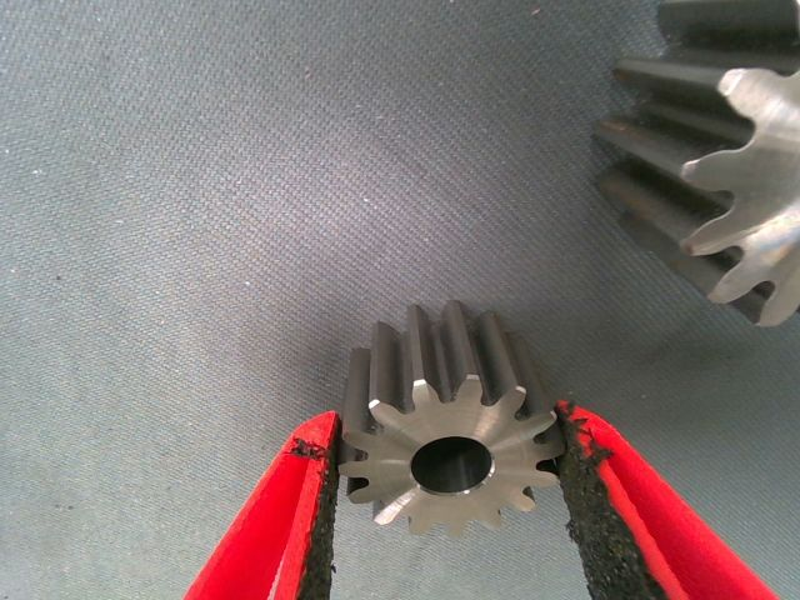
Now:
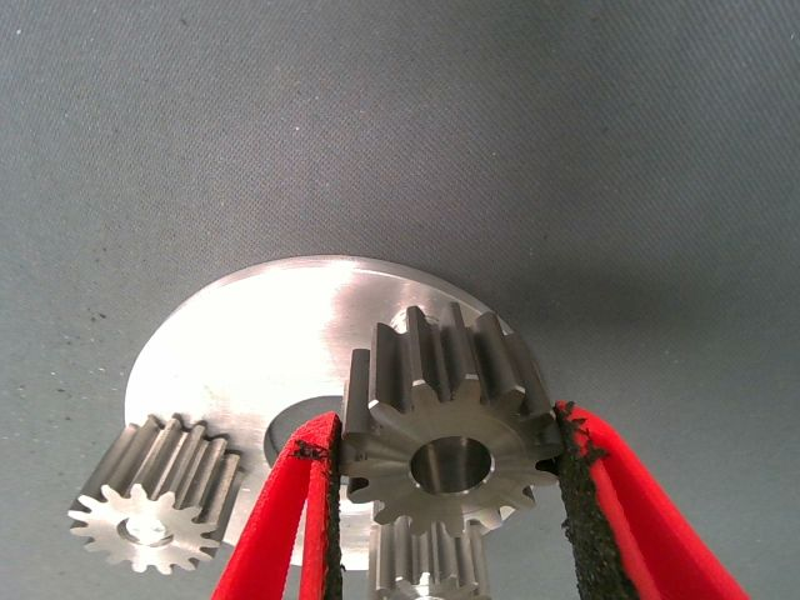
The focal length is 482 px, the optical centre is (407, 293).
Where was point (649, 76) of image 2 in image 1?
out of view
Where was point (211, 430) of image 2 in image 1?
out of view
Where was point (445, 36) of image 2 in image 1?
out of view
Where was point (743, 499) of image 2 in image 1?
hidden
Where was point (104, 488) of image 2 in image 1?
out of view
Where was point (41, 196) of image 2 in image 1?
out of view
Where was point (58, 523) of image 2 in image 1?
out of view
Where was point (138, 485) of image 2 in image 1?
out of view
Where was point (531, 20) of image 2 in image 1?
out of view
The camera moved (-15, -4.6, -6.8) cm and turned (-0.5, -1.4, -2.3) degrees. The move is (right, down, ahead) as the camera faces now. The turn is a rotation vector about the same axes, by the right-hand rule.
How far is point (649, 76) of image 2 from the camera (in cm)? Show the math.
Match in image 1: out of view, so can't triangulate
Depth ≈ 10.8 cm
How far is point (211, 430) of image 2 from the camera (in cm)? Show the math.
Match in image 1: out of view, so can't triangulate
Depth ≈ 15.0 cm
